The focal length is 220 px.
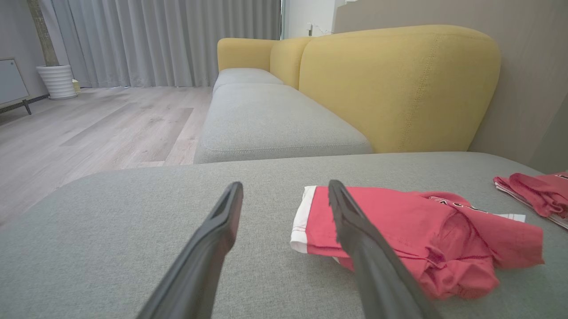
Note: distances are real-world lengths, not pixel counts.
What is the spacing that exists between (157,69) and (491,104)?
3.889 m

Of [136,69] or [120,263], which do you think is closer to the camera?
[120,263]

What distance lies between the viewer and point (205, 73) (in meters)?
3.425

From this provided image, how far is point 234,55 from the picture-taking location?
8.566 ft

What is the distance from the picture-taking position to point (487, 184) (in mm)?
396

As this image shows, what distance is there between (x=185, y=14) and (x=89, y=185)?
3627 mm

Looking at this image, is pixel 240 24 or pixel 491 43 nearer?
pixel 491 43

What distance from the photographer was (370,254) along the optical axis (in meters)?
0.067

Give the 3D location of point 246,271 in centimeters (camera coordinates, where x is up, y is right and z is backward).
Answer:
(-10.7, -3.9, -22.4)

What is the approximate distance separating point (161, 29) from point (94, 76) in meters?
1.250

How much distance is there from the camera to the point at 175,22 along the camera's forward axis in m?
3.012

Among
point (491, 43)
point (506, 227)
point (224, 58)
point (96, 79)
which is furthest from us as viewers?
point (96, 79)

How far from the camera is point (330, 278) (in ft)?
0.725

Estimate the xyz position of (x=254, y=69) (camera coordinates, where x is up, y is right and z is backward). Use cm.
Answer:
(111.5, -33.4, -240.4)

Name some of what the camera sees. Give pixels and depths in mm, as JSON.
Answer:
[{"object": "garment", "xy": [399, 226], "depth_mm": 218}]

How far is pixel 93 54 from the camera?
2.958 metres

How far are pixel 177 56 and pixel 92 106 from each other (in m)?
1.524

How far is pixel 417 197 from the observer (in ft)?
0.816
